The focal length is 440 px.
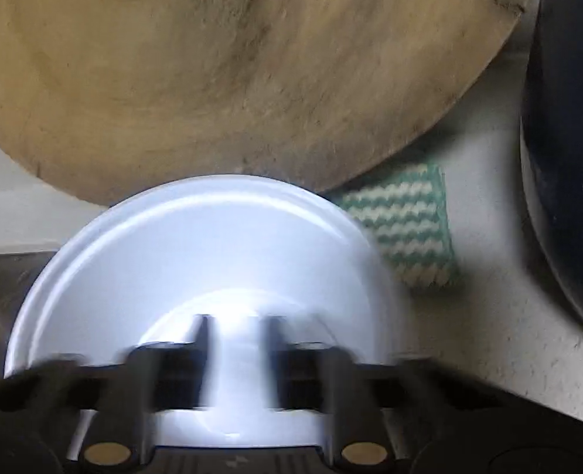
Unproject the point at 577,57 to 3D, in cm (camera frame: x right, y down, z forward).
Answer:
(10.6, -6.2, 12.4)

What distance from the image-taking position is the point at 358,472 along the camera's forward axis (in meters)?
0.056

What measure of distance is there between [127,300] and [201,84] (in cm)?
11.4

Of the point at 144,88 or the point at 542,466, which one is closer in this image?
the point at 542,466

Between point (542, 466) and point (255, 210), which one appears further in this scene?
point (255, 210)

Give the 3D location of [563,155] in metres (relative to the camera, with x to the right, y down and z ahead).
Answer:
(0.110, -0.031, 0.149)

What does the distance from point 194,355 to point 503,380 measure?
154 millimetres

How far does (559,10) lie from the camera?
5.13 inches

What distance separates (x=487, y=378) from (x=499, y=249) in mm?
77

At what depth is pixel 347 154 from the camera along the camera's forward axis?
8.61 inches

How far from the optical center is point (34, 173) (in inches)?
10.95

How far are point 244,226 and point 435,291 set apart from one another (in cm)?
10.8

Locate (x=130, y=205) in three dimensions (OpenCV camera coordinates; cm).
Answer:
(-7.0, -1.4, 18.3)

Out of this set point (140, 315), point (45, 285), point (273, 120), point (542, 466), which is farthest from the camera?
point (273, 120)

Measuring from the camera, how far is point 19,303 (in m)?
0.287

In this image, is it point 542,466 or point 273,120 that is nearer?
point 542,466

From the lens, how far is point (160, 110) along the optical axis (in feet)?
0.735

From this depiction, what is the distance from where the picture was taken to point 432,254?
8.63 inches

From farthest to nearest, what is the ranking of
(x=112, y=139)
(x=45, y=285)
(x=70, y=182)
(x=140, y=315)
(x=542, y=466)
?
1. (x=70, y=182)
2. (x=112, y=139)
3. (x=140, y=315)
4. (x=45, y=285)
5. (x=542, y=466)

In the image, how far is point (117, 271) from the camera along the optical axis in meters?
0.183

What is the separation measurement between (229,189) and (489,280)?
0.143 metres

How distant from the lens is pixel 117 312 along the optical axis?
0.600 feet

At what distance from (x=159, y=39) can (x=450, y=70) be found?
0.145 metres
